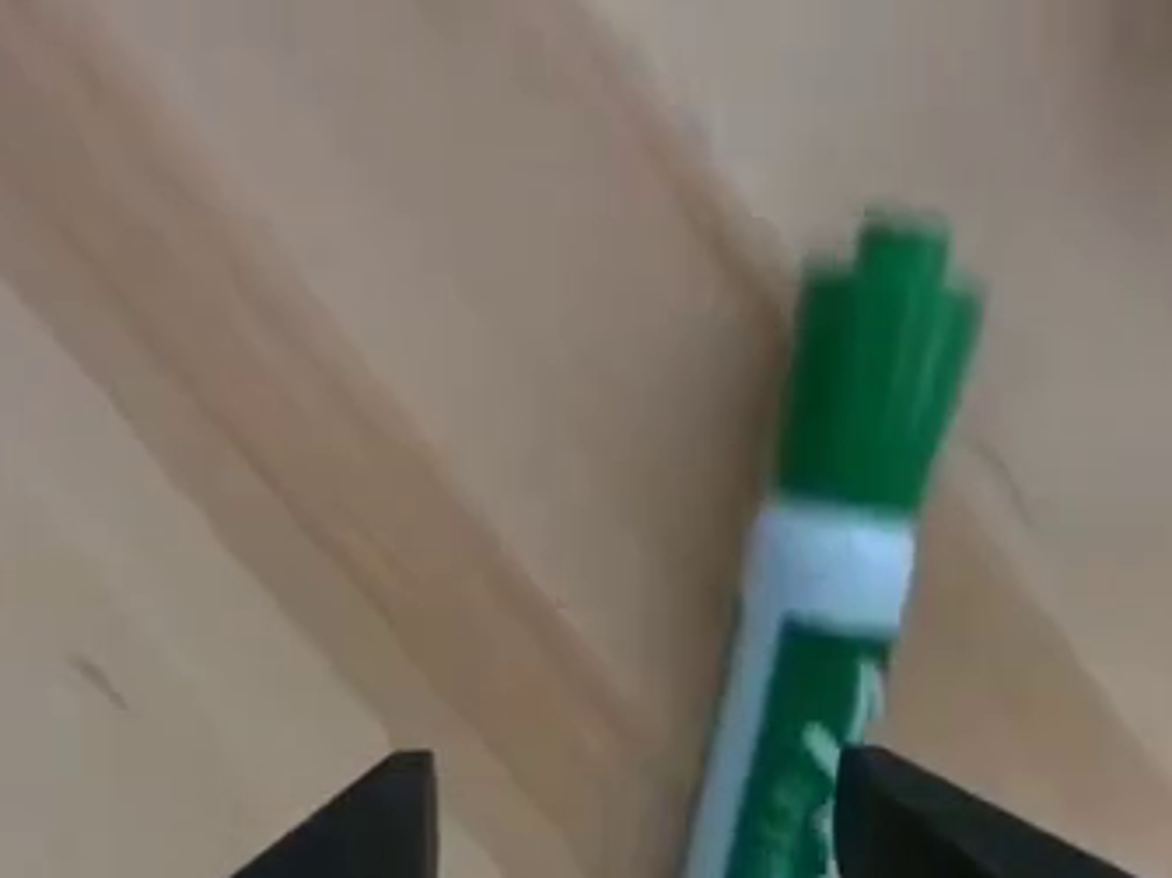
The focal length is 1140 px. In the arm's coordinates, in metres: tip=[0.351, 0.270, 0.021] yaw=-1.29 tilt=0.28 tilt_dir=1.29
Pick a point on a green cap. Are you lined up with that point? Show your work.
Green cap: at (886, 323)
Spot straight below the gripper: (689, 733)
Error right in the picture ≈ 0.018 m
Error up in the picture ≈ 0.046 m
Picture right, in the arm's axes = (cos(yaw), sin(yaw)) = (cos(-1.29), sin(-1.29)) = (0.277, -0.961)
Picture up, in the arm's axes = (-sin(yaw), cos(yaw)) = (0.961, 0.277)
Move = error right × picture right + error up × picture up = 0.018 × (0.277, -0.961) + 0.046 × (0.961, 0.277) = (0.049, -0.005) m
Target = tip + move = (0.351, 0.270) + (0.049, -0.005) = (0.400, 0.265) m
Length of the move = √(0.049² + (-0.005)²) = 0.049 m
Lined up (within 0.02 m)? 0.049 ≥ 0.02, so no
